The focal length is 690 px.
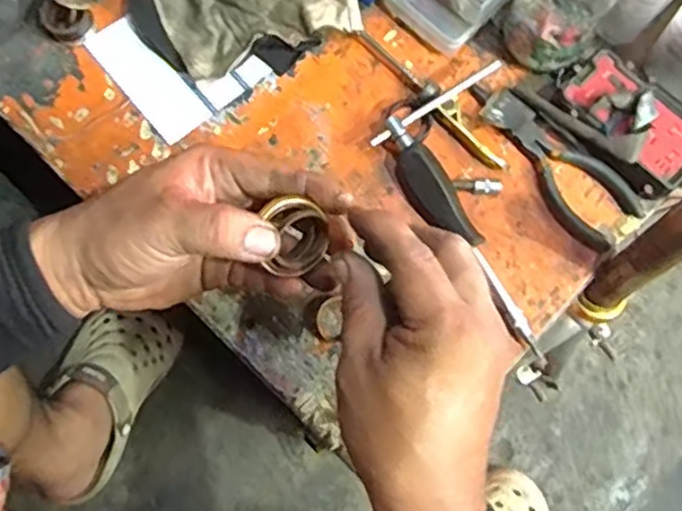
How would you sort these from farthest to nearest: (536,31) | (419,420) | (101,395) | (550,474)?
(550,474)
(101,395)
(536,31)
(419,420)

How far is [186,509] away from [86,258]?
632mm

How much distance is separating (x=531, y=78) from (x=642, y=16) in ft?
0.284

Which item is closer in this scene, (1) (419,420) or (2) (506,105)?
(1) (419,420)

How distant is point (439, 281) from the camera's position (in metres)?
0.319

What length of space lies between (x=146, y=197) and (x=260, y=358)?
0.160 meters

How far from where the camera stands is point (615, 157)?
0.481 m

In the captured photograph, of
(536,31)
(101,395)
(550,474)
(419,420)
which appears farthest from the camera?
(550,474)

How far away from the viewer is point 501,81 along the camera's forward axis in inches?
20.67

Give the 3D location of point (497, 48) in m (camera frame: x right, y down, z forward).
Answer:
(0.121, -0.160, 0.533)

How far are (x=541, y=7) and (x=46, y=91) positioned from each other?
14.47 inches

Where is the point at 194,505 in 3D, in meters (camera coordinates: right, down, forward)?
(-0.191, 0.325, 0.897)

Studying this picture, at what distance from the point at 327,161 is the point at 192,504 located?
0.587 metres

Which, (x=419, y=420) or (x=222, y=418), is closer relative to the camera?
(x=419, y=420)

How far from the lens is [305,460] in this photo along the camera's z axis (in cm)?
90.6

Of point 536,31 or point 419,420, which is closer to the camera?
point 419,420

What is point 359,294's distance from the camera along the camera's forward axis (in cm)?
33.8

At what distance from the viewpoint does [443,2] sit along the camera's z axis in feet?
1.669

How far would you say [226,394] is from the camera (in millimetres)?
930

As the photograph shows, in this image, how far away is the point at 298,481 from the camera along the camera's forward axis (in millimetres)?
902

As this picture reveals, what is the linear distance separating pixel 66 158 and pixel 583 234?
1.241 feet

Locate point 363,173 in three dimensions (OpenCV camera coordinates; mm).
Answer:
(17, -60, 503)

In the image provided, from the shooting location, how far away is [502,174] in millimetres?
500
